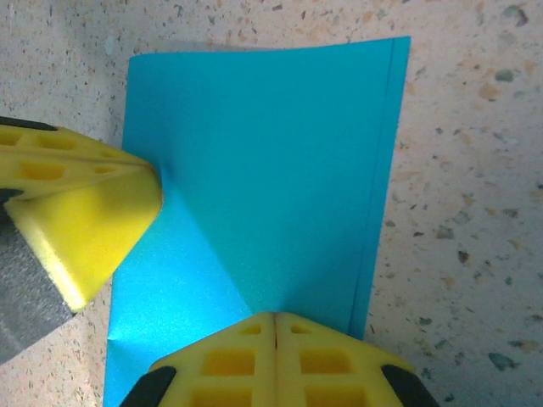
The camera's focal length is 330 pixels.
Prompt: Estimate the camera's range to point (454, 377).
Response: 69 millimeters.

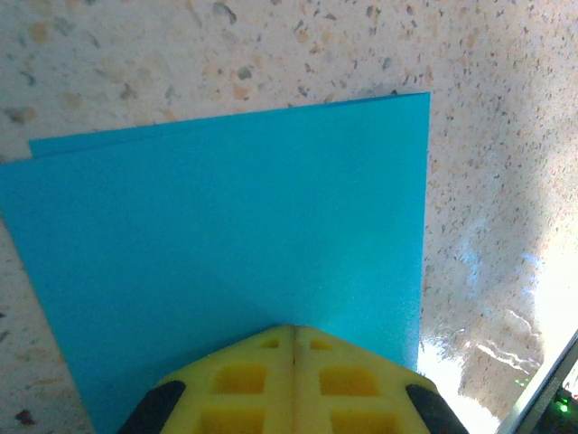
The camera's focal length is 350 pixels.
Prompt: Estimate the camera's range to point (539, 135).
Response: 168 millimeters.

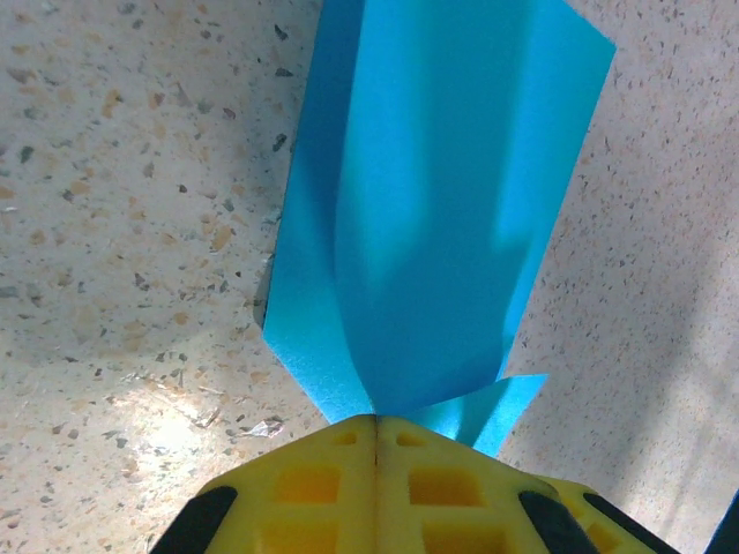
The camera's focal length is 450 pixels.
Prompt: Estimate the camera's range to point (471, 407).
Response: 165 millimeters.

